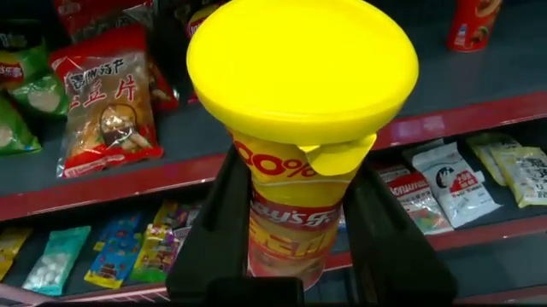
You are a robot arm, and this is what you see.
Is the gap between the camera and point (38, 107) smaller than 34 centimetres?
no
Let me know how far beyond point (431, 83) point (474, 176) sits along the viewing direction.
29.5 centimetres
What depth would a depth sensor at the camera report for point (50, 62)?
52.8 centimetres
